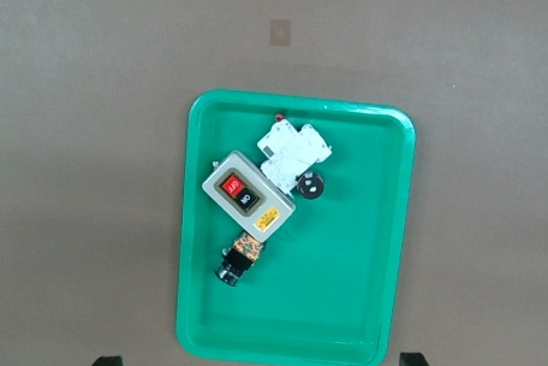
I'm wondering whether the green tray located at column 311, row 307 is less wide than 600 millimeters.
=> yes
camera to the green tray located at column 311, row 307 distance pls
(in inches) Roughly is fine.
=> 24 inches
